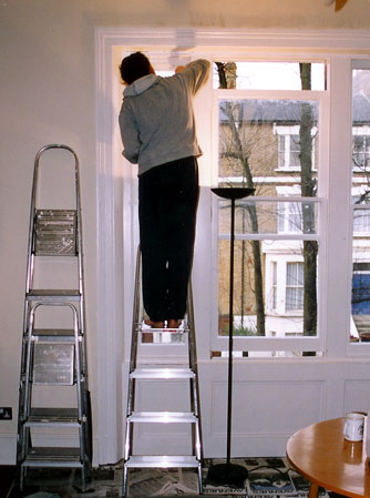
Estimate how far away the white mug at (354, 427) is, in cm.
217.8
